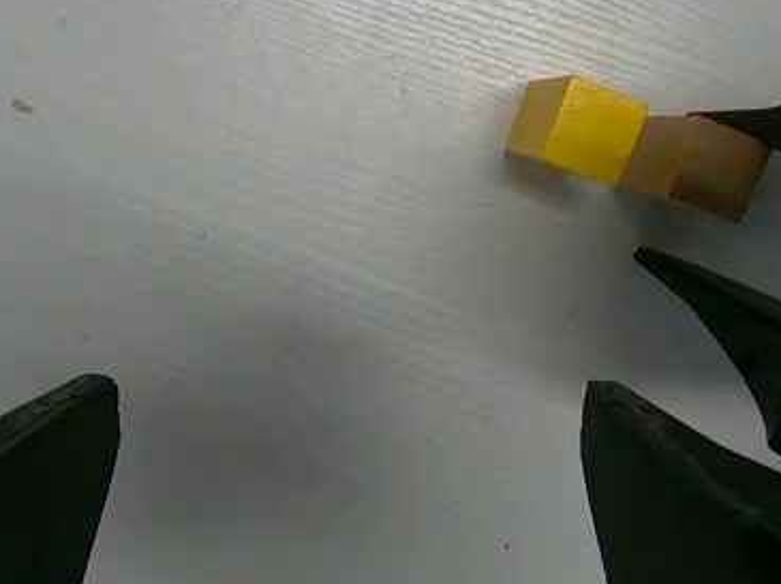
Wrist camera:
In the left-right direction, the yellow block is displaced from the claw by 61mm to the right.
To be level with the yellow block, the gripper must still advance 107mm.
